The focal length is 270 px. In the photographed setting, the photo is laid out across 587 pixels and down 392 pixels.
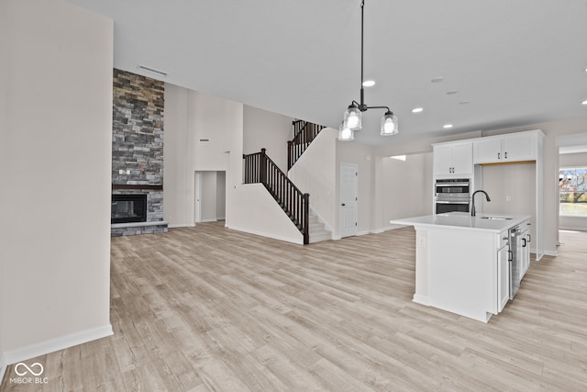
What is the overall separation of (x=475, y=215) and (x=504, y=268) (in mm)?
1297

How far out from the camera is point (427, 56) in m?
2.97

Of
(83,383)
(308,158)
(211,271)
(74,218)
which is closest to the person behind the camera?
(83,383)

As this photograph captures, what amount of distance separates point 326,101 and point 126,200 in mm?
6532

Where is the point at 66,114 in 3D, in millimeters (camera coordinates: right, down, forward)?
(-1840, -662, 2160)

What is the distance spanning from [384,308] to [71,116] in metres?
3.43

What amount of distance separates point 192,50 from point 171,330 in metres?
2.84

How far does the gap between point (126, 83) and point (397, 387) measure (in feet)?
30.2

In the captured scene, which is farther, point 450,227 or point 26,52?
point 450,227

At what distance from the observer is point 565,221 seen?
8.92m

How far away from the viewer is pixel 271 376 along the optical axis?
1789mm

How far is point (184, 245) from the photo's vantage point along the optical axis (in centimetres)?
599

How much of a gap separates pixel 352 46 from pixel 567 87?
3.34m

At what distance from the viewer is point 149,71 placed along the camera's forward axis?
3.40m

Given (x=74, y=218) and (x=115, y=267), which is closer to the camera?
(x=74, y=218)

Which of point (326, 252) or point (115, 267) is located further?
point (326, 252)

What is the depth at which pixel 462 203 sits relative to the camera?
5.92 m

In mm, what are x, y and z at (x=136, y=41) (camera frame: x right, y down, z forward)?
(-1625, -1592, 2754)

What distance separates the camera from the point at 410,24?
2395 mm

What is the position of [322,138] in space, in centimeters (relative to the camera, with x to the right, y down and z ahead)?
(80, -159, 734)

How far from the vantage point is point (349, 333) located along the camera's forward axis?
7.67 feet

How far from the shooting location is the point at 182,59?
3.11 meters

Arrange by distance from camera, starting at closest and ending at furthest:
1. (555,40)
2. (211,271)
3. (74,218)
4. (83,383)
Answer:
(83,383)
(74,218)
(555,40)
(211,271)
